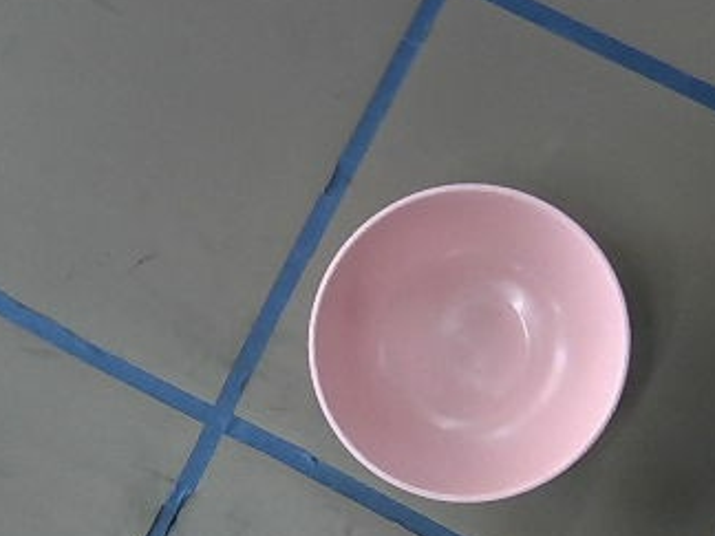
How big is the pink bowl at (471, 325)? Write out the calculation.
True span: about 13.4 cm
Edge pixels: (468, 184), (468, 501)
Span in pixels = 501 - 184 = 317 px
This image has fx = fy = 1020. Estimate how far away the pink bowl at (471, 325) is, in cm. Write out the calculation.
Depth = focal length * true span / span in pixels = 1020 * 13.4 / 317 = 43.1 cm
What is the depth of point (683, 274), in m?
0.47
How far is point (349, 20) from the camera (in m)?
0.49
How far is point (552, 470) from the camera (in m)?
0.43
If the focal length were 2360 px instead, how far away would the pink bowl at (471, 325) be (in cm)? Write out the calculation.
Depth = focal length * true span / span in pixels = 2360 * 13.4 / 317 = 99.8 cm
